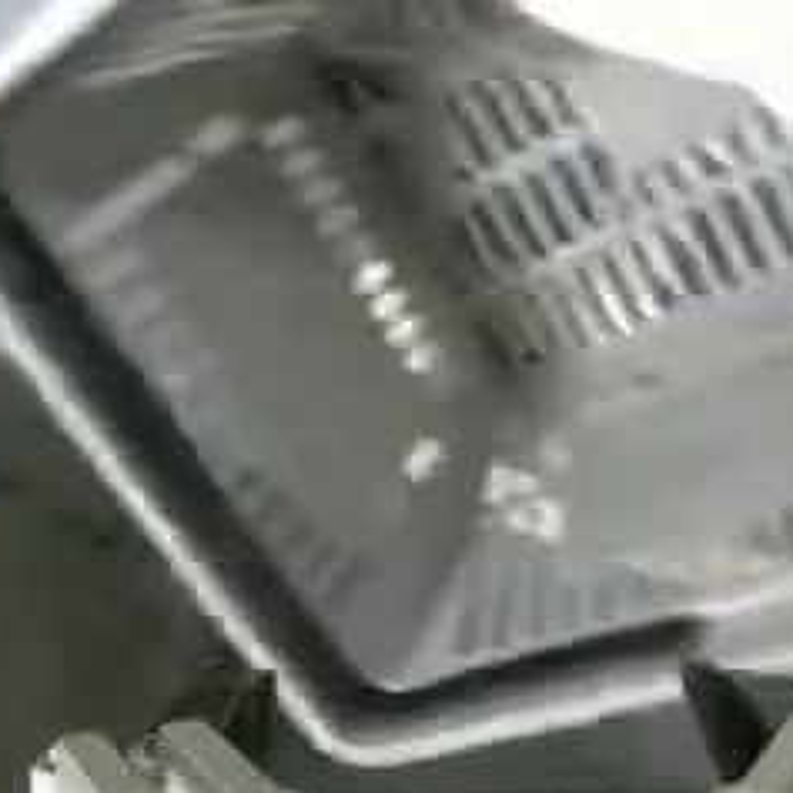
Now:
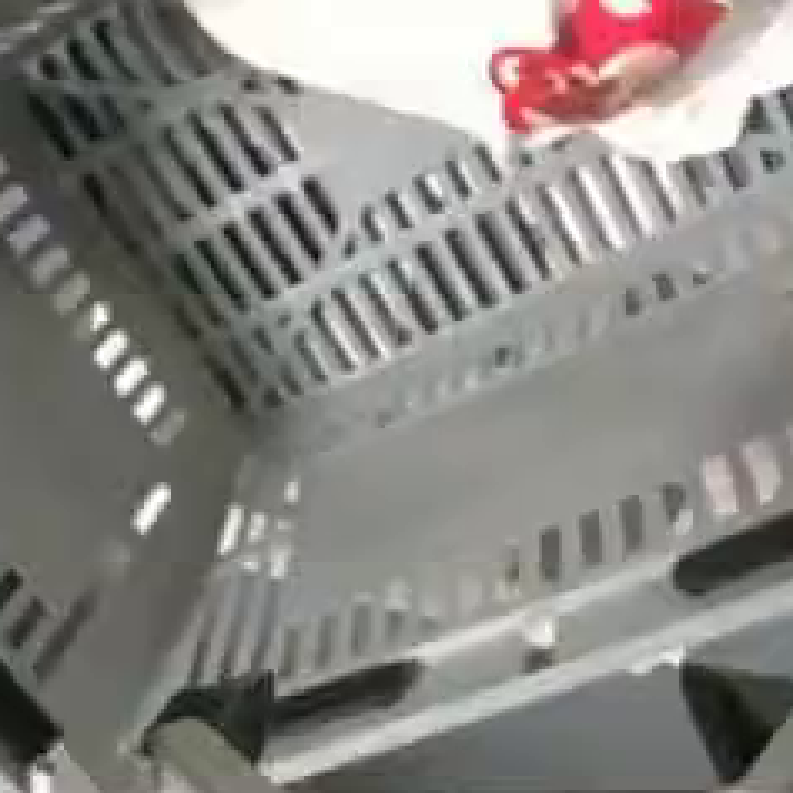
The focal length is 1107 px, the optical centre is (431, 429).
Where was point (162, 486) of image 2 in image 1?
[430, 439]
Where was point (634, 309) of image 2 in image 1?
out of view
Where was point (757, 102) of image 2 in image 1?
out of view
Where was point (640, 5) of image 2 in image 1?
out of view
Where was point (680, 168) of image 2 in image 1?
out of view
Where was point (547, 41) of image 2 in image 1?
out of view
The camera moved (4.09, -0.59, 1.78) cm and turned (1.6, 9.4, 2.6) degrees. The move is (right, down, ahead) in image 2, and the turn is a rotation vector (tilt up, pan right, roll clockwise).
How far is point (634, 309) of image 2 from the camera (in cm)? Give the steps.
Same point in image 1: out of view, so can't triangulate
Depth ≈ 50.9 cm
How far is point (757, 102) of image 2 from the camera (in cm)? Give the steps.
Same point in image 1: out of view, so can't triangulate
Depth ≈ 50.3 cm
